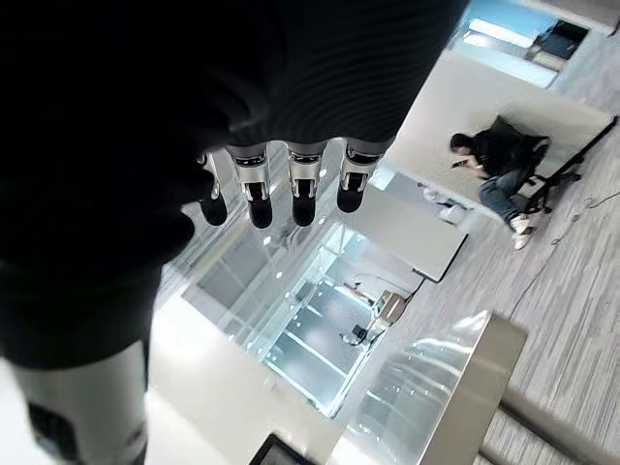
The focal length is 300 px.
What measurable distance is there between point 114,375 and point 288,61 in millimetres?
71

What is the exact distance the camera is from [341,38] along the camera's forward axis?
0.06m

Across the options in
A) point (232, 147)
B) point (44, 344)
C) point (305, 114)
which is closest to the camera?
point (44, 344)

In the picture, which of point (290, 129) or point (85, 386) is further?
point (290, 129)

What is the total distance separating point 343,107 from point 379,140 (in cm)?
2.2

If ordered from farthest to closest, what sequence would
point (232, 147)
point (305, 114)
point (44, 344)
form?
point (232, 147)
point (305, 114)
point (44, 344)

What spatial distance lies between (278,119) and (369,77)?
23 mm

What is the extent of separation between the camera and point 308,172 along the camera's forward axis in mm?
146

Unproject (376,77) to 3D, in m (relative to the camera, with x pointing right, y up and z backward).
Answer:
(0.017, 0.036, -0.064)

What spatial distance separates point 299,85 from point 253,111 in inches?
0.61

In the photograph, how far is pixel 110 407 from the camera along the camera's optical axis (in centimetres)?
6.3

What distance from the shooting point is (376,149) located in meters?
0.11

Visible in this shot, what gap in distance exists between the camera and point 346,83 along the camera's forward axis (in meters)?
0.07

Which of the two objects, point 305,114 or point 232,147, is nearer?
point 305,114

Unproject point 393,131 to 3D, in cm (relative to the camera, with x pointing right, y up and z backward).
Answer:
(2.8, 3.3, -8.5)

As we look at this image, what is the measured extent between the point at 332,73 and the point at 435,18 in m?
0.02

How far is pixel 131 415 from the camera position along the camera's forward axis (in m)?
0.07

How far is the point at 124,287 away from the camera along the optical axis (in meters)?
0.05

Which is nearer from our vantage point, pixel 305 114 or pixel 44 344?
pixel 44 344

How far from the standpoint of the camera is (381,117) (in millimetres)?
78

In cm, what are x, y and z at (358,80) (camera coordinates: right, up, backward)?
(1.4, 3.6, -6.5)

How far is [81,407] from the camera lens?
59 mm

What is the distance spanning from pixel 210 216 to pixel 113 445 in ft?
0.50
